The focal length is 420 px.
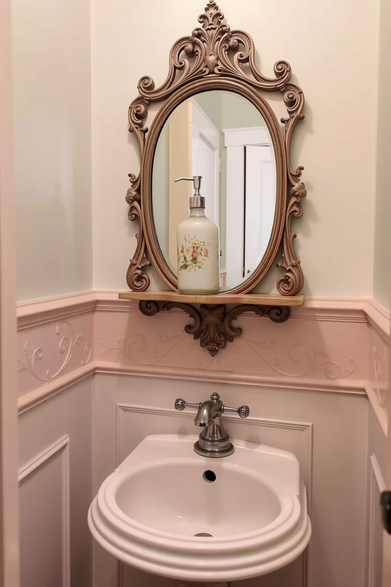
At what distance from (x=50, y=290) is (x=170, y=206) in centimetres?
39

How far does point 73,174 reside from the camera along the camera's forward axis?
3.69 feet

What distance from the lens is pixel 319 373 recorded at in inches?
42.5

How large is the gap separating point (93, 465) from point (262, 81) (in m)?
1.18

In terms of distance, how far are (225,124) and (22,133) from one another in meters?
0.50

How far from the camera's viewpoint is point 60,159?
106 centimetres

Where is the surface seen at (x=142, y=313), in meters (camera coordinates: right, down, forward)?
(-0.15, 0.06, 1.18)

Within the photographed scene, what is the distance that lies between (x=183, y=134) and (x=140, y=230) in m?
0.28

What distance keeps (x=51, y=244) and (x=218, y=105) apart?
565mm

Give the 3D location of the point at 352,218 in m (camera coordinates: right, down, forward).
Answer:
(0.39, -0.19, 1.05)

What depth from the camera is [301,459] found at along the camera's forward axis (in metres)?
1.10

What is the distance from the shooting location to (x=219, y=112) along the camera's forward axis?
110 cm

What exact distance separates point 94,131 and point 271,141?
20.5 inches

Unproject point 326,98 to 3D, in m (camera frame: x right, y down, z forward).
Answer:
(0.33, -0.49, 1.05)

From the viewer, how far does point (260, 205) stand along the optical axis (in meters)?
1.09

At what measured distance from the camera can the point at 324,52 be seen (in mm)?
1047

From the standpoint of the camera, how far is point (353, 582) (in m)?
1.07

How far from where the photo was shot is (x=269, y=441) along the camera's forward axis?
1122mm
